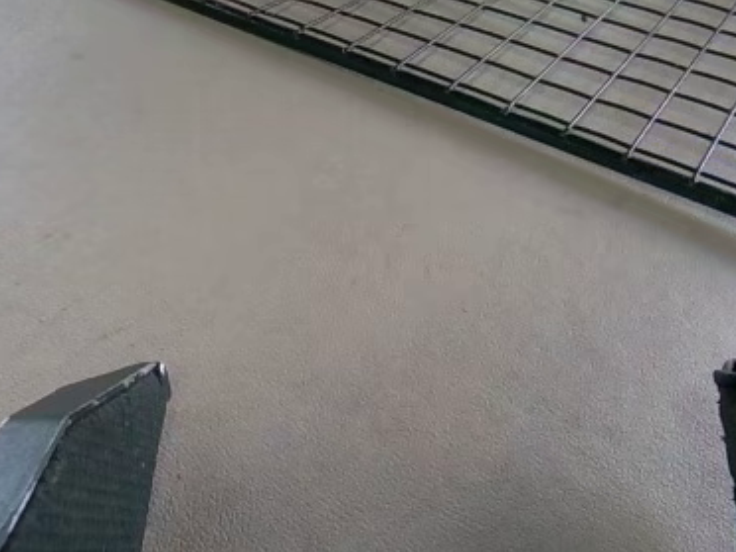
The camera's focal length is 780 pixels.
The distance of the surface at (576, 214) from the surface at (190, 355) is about 7.8 centimeters.
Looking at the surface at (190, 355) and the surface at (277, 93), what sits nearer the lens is the surface at (190, 355).
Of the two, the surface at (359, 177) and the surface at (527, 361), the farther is the surface at (359, 177).
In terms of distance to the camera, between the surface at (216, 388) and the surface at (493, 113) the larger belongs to the surface at (493, 113).
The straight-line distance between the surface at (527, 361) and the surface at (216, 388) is 4.9 centimeters.
